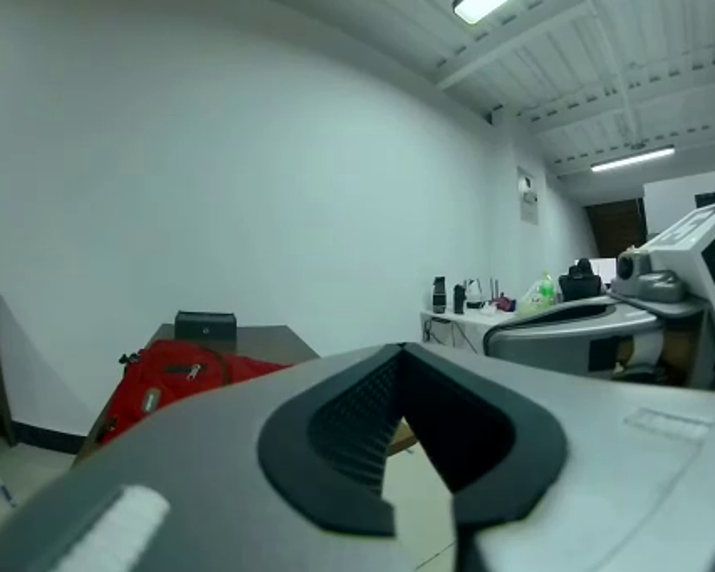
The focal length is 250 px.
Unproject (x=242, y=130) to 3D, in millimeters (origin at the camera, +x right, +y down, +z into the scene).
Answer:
(-605, -749, 1074)

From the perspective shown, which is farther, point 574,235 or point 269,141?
point 574,235

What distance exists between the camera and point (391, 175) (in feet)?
5.115

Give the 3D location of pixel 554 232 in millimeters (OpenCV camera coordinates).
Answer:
(2919, -675, 3048)

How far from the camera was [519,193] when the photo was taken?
2077mm

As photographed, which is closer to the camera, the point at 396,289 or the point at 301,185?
the point at 301,185

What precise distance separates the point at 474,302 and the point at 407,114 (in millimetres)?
1494

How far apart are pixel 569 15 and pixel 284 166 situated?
205.0 cm

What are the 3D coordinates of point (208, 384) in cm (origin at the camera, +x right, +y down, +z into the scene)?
(-26.7, 18.6, 43.8)

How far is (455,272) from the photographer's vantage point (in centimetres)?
196.3

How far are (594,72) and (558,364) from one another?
119.18 inches

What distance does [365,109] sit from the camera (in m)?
1.398

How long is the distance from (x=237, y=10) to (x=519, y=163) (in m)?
2.755

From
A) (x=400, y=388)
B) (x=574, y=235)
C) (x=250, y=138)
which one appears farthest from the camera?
(x=574, y=235)

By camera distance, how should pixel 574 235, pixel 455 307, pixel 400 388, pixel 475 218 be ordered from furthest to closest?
pixel 574 235 → pixel 475 218 → pixel 455 307 → pixel 400 388

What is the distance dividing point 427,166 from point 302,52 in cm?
118.4

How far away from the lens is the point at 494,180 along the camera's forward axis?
2.198 m

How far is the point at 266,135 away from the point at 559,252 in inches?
162.73

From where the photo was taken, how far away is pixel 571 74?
51.69 inches

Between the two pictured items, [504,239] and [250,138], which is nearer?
[250,138]

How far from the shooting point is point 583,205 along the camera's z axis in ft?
12.681

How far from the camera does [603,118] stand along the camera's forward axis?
1767mm

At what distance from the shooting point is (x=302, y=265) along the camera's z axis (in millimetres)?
1338
